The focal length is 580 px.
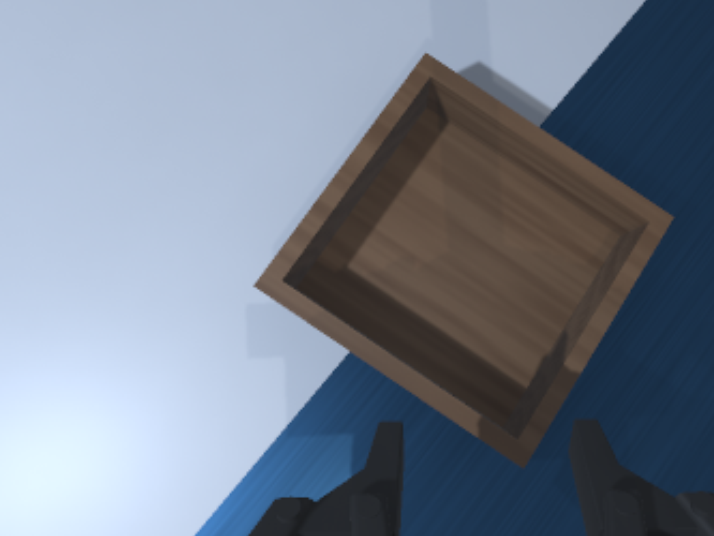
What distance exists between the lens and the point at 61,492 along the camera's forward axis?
0.226 m

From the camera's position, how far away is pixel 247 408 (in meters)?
0.224

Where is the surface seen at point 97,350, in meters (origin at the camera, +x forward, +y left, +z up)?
(0.231, 0.091, -0.029)

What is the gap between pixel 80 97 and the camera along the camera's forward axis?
244mm

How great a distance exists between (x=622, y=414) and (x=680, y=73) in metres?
0.144

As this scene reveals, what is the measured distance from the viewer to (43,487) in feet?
0.742

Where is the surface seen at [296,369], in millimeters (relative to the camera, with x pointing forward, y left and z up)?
(225, 20, -37)

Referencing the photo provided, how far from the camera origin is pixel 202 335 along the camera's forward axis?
0.229m

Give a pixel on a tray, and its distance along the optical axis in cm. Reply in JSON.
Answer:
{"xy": [468, 258], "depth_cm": 22.1}

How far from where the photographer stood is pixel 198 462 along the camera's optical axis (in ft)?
0.732

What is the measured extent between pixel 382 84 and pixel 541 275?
0.100m

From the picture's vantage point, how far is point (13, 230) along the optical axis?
0.784 ft

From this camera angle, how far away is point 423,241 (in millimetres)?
223
